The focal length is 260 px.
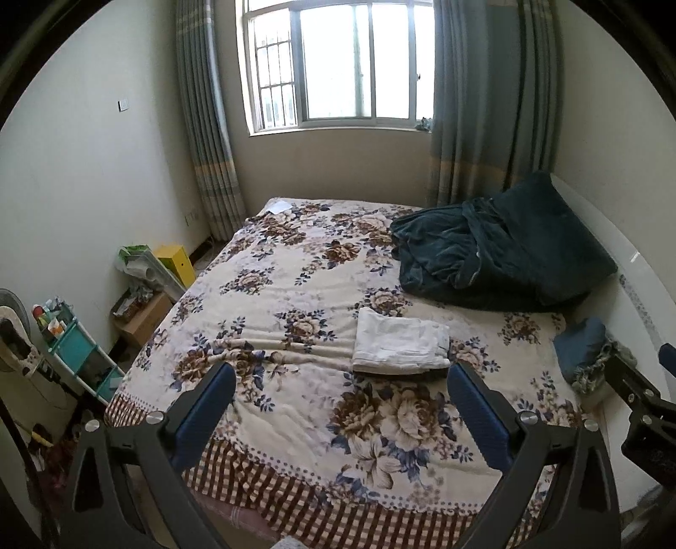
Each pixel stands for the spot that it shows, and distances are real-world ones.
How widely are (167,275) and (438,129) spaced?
6.404 feet

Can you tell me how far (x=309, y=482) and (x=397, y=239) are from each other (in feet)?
3.499

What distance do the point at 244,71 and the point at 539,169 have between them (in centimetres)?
217.7

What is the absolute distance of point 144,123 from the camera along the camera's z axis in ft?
3.923

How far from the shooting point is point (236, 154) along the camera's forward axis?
71.98 inches

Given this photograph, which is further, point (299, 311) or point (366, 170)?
point (366, 170)

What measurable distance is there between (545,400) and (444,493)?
0.469m

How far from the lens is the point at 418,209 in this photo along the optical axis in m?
1.524

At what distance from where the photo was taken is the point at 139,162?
1296 mm

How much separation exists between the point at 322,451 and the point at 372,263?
0.799 meters

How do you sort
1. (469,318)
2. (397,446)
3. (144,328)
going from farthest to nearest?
(144,328)
(469,318)
(397,446)

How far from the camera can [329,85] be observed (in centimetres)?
145.9

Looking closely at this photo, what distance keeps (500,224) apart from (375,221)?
676mm

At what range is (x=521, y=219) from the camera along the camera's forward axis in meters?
0.963

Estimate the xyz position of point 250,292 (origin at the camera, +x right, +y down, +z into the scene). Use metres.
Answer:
(-0.354, 0.022, 1.041)

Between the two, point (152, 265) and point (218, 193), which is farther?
point (218, 193)

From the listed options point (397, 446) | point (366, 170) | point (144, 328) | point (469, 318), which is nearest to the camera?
point (397, 446)

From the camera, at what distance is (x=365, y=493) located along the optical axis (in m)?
0.485

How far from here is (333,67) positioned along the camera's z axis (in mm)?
1347

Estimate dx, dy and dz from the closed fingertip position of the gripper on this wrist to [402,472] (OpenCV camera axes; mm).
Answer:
(165, 428, 391)

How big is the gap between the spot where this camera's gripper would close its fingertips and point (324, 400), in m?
0.629

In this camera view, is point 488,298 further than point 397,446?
Yes

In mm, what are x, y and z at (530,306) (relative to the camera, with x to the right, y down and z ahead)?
(807, 80, 868)

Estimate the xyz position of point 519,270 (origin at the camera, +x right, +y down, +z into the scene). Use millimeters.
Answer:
(725, -66, 851)

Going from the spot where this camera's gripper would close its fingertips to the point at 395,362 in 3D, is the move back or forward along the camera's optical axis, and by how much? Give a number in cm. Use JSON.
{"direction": "forward", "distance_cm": 55.4}

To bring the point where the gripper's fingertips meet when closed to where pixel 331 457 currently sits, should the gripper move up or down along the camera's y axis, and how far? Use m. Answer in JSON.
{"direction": "down", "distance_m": 0.396}

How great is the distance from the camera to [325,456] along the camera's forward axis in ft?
1.859
